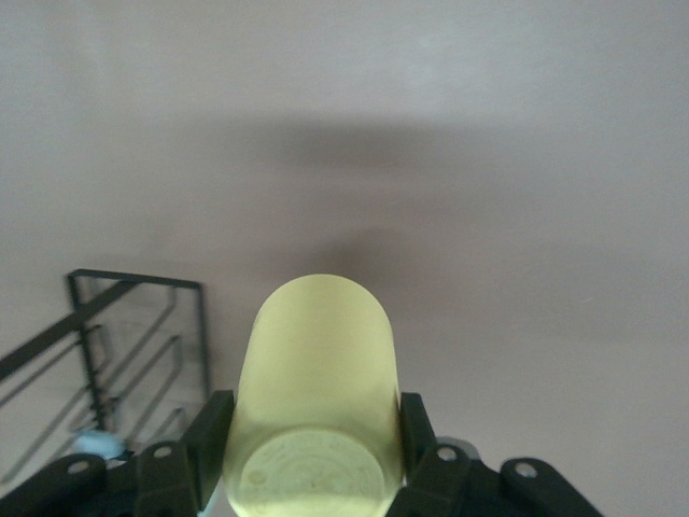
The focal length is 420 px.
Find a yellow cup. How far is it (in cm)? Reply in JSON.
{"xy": [314, 451], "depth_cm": 12.1}
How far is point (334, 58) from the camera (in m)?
0.30
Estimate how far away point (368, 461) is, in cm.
12.1
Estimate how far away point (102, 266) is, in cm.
38.9
